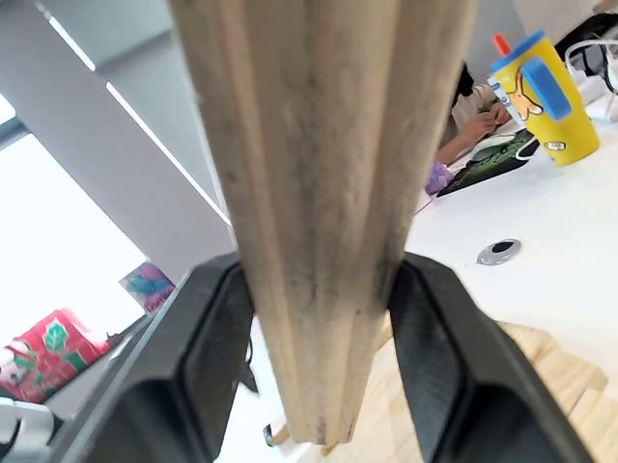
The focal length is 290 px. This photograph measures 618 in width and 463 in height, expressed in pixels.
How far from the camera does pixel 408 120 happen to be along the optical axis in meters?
0.053

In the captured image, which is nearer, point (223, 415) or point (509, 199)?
point (223, 415)

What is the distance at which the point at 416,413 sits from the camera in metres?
0.072

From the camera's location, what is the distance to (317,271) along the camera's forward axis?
73mm

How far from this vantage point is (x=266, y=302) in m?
0.084

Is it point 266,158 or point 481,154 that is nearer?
point 266,158

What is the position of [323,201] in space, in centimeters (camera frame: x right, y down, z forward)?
(0.2, -0.9, 6.1)

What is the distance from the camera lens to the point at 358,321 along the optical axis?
0.088m

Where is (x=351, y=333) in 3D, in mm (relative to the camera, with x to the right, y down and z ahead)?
(12, 27, 91)

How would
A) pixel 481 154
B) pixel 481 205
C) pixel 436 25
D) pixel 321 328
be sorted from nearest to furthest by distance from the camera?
pixel 436 25 < pixel 321 328 < pixel 481 205 < pixel 481 154

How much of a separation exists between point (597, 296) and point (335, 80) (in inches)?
13.31

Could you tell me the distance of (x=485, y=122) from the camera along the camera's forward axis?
944 mm

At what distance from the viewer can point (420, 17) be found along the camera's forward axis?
4.4 cm

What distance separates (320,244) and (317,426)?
10.7cm

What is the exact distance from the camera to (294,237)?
0.067 meters

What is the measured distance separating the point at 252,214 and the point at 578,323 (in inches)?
12.47

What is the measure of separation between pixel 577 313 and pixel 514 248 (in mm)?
150

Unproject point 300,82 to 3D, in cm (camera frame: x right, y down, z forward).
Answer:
(-0.2, -2.6, 4.7)

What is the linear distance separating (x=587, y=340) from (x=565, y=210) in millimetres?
236

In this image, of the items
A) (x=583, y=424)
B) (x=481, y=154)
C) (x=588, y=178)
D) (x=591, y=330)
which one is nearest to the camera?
(x=583, y=424)

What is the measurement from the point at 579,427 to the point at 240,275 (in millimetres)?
230

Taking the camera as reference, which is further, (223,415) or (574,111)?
(574,111)

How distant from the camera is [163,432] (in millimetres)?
56
